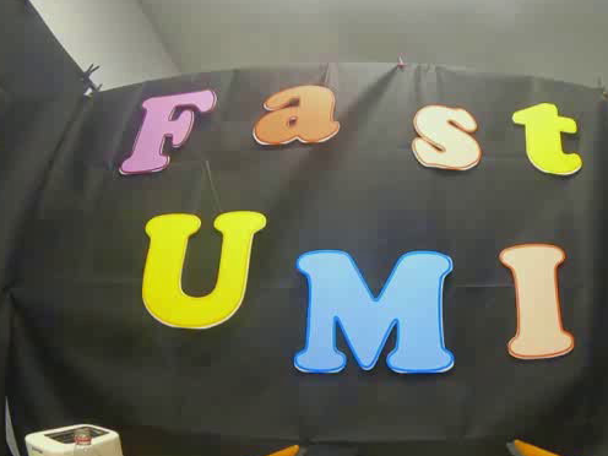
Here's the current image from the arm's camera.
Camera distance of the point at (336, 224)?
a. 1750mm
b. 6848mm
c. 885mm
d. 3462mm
c.

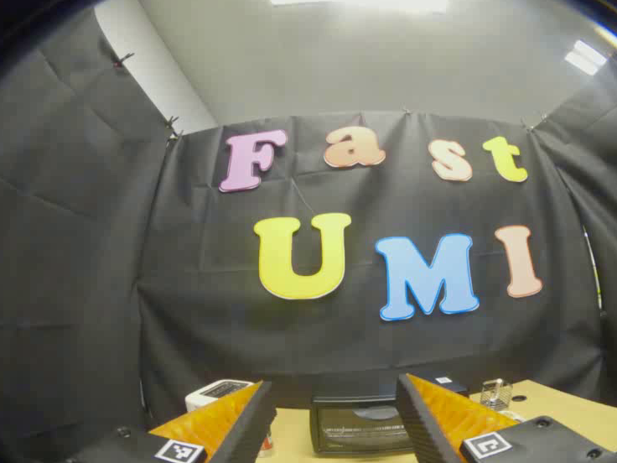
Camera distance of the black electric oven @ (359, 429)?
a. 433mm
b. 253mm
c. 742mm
a.

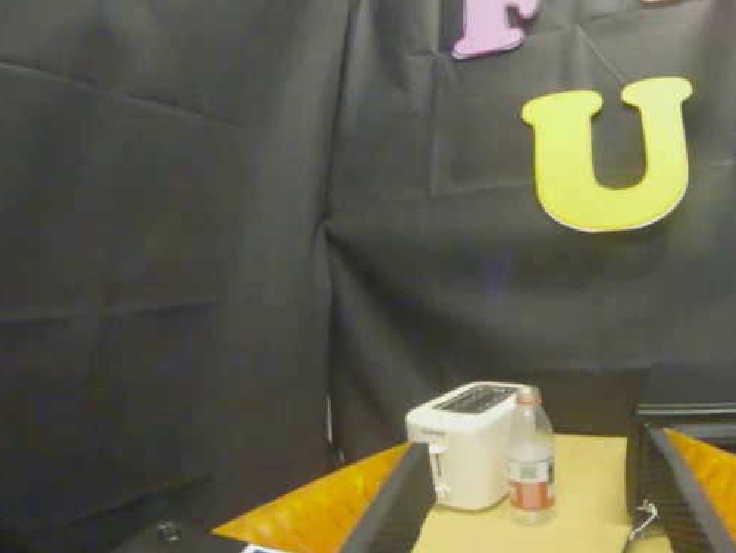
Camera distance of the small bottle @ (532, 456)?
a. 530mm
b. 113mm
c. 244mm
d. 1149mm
a.

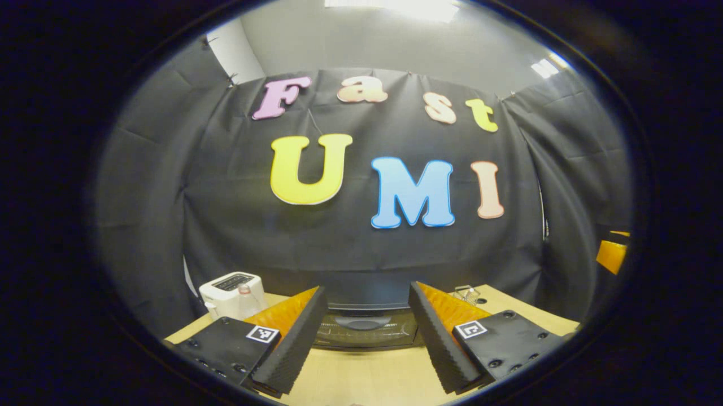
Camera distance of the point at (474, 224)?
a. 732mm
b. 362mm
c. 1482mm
a.

